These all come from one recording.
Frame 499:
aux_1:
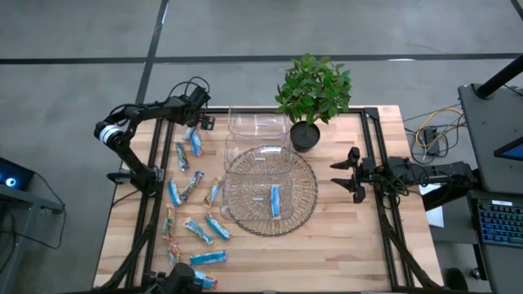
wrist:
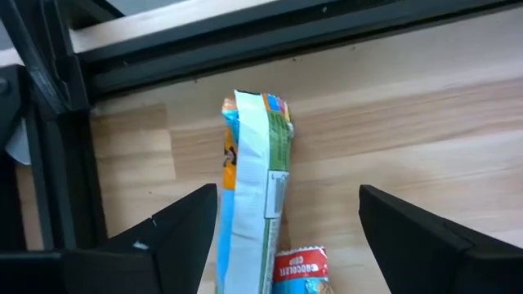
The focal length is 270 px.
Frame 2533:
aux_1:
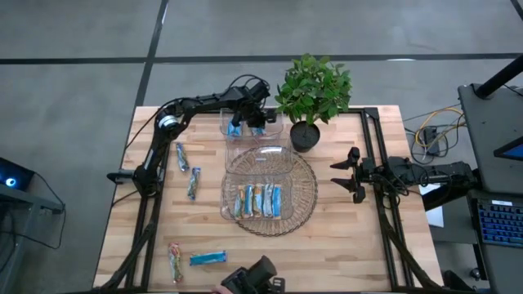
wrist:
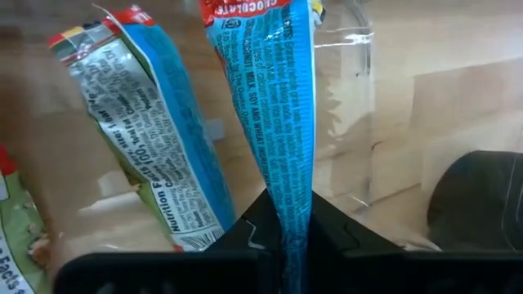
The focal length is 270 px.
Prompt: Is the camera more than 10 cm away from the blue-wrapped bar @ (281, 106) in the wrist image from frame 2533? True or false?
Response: false

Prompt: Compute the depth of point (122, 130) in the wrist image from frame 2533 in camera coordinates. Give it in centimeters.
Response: 8.2 cm or so.

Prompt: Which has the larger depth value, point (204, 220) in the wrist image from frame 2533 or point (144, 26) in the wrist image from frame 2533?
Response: Point (204, 220) in the wrist image from frame 2533 is further away.

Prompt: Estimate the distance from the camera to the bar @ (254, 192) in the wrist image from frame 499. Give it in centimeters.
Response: Around 10.8 cm.

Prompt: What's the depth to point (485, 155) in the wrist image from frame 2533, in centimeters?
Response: It's 18.7 cm away.

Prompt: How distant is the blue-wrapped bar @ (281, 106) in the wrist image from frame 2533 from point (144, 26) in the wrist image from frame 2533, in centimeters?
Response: I'd say 4.9 cm.

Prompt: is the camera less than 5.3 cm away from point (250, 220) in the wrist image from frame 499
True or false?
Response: false

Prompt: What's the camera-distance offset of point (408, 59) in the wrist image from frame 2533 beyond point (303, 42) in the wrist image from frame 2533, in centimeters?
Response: Around 8.6 cm, I think.

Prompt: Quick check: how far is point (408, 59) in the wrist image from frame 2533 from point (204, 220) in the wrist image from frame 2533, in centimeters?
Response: Around 14.3 cm.

